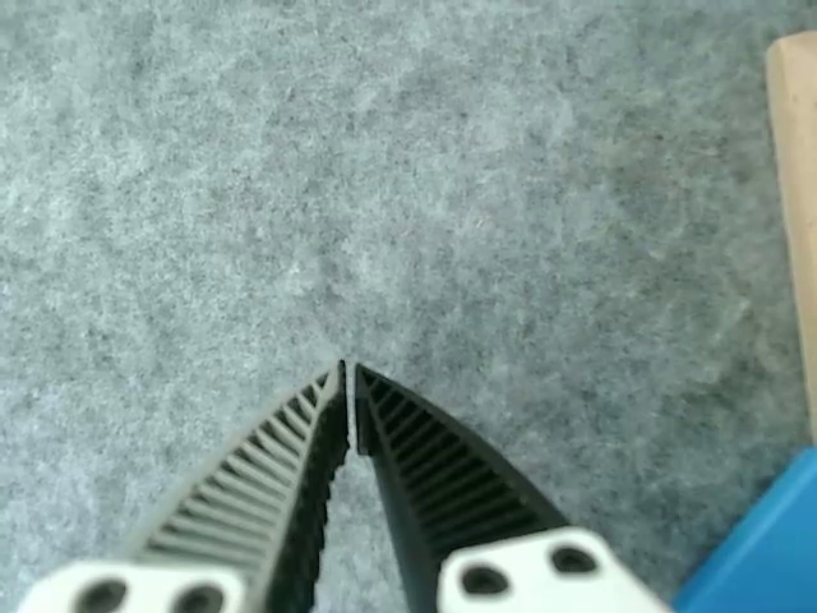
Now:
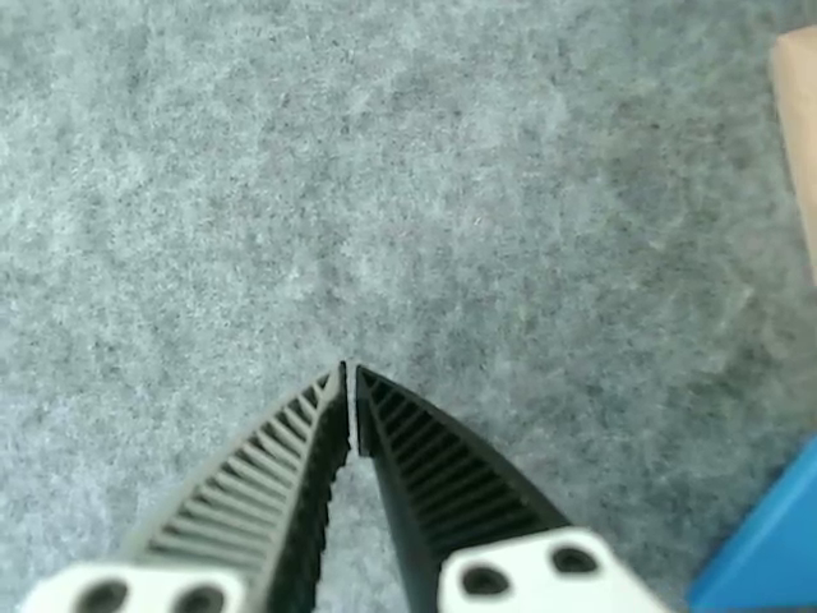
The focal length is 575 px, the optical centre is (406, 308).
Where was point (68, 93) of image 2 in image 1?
[69, 77]
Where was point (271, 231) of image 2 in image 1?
[272, 225]
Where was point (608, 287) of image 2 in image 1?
[606, 295]
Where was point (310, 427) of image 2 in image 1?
[309, 425]
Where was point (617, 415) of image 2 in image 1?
[610, 422]
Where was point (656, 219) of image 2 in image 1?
[657, 228]
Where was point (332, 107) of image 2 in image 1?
[338, 104]
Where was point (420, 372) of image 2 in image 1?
[417, 372]
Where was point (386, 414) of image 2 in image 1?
[385, 413]
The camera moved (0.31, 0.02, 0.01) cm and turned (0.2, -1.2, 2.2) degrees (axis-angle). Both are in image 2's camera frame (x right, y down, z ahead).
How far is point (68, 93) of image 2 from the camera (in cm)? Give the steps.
Match in image 1: (69, 77)
Lens distortion: small
Corrected for the turn = (69, 77) rotated by (-0.2, 1.2, -2.2) degrees = (77, 95)
Disparity in x = 77 - 68 = 9 px, too small to triangulate
Depth ≈ 18.4 cm
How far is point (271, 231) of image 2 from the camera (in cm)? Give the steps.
Match in image 1: (272, 225)
Lens distortion: small
Corrected for the turn = (272, 225) rotated by (-0.2, 1.2, -2.2) degrees = (282, 232)
Disparity in x = 282 - 271 = 11 px
Pixels from centre = 282 - 406 = -124 px
Depth = (focal length · move right - pixels from centre · move ahead) / disparity = (575 · 0.31 - (-124) · 0.01) / 11 = (178.25 - (-1.24)) / 11 = 179.49 / 11 = 16.3 cm
